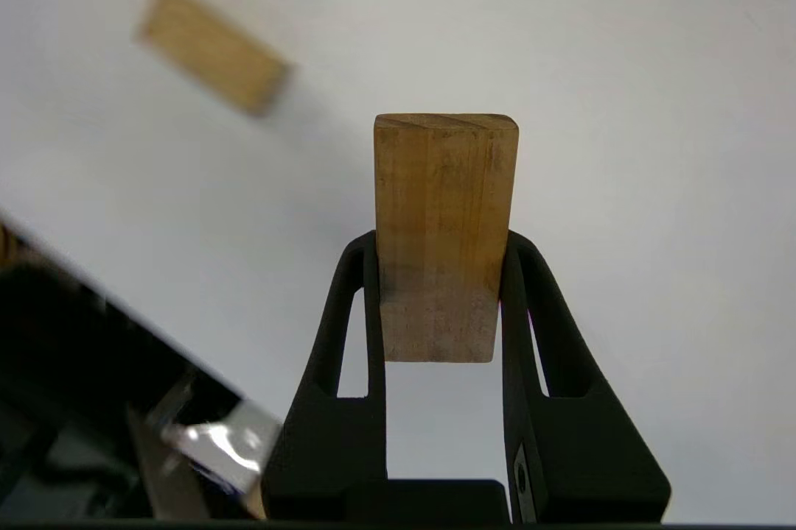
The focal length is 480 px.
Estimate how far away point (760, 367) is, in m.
0.308
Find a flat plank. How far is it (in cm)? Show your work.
Position in the image: (444, 236)
Endpoints: (376, 238), (507, 238)
Apparent size = 507 − 376 = 131 px
Real size ≈ 3.2 cm
Depth = focal length × real size / apparent size = 480 × 3.2 / 131 = 11.7 cm
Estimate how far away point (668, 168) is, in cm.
28.1
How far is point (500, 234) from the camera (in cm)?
11.6
